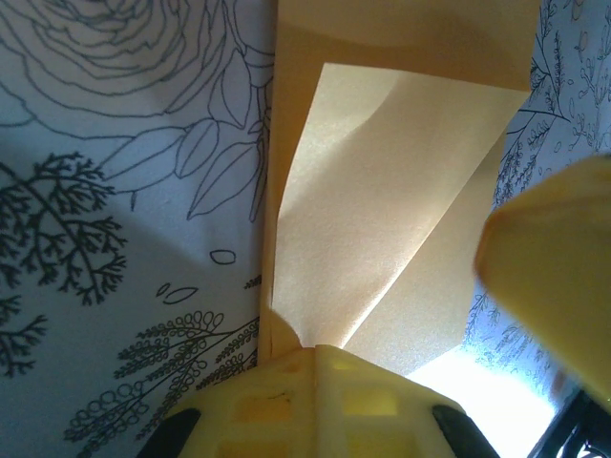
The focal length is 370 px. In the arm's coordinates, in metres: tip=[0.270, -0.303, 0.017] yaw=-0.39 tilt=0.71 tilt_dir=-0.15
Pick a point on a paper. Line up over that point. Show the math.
Paper: pixel (402, 121)
Spot straight below the gripper: (311, 362)
Offset right in the picture ~ 0.025 m
Offset up in the picture ~ 0.059 m
Picture right, in the arm's axes = (cos(yaw), sin(yaw)) = (cos(-0.39), sin(-0.39)) = (0.925, -0.380)
Picture up, in the arm's axes = (-sin(yaw), cos(yaw)) = (0.380, 0.925)
Move = offset right * picture right + offset up * picture up = 0.025 * (0.925, -0.380) + 0.059 * (0.380, 0.925) = (0.046, 0.045) m
New position = tip + move = (0.270, -0.303) + (0.046, 0.045) = (0.316, -0.258) m
Length of the move = sqrt(0.046**2 + 0.045**2) = 0.064 m
Lined up to begin with (within 0.02 m)? 0.064 >= 0.02, so no
